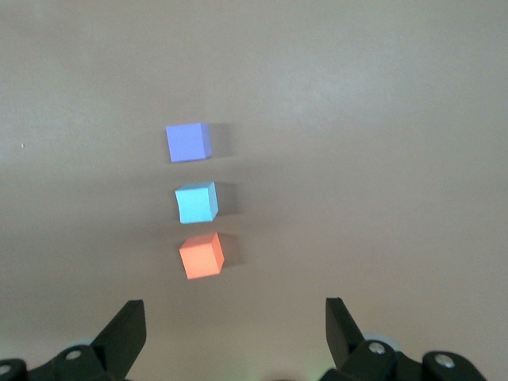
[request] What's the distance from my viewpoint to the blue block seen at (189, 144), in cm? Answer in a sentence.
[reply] The camera is separated from the blue block seen at (189, 144) by 51.8 cm.
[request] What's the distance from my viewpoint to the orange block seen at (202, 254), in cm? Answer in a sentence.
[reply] The camera is separated from the orange block seen at (202, 254) by 56.1 cm.
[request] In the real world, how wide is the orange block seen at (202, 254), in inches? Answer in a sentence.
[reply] A gripper closing on the orange block seen at (202, 254) needs an opening of about 3.1 in.
